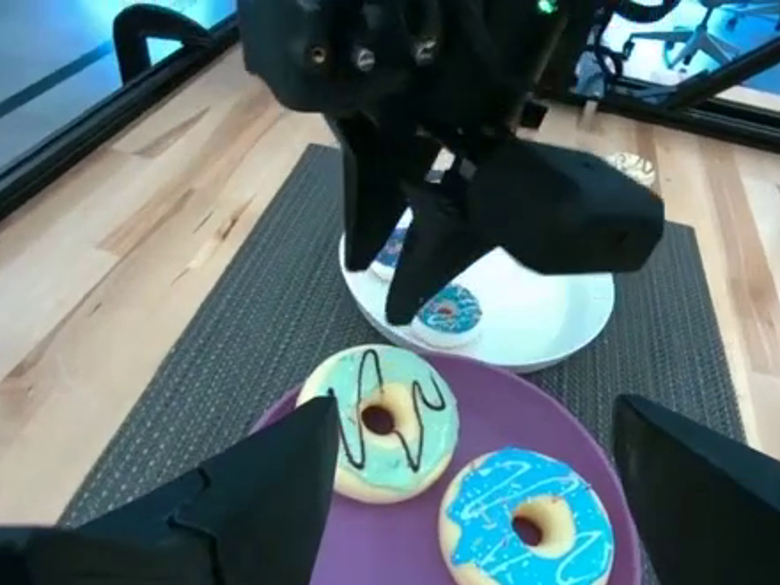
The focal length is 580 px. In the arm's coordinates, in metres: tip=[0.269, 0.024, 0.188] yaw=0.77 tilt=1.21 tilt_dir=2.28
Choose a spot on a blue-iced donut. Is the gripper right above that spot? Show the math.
Blue-iced donut: at (447, 311)
Spot straight below the gripper: below the image
Offset right in the image ≈ 0.024 m
Offset up in the image ≈ 0.216 m
Image right, in the arm's axes = (cos(yaw), sin(yaw)) = (cos(0.77), sin(0.77)) = (0.718, 0.696)
Image up, in the arm's axes = (-sin(yaw), cos(yaw)) = (-0.696, 0.718)
Move = offset right × image right + offset up × image up = 0.024 × (0.718, 0.696) + 0.216 × (-0.696, 0.718) = (-0.133, 0.172) m
Goal = tip + move = (0.269, 0.024) + (-0.133, 0.172) = (0.136, 0.196) m
Distance to move = √((-0.133)² + 0.172²) = 0.217 m
Lined up (within 0.02 m)? 0.217 ≥ 0.02, so no
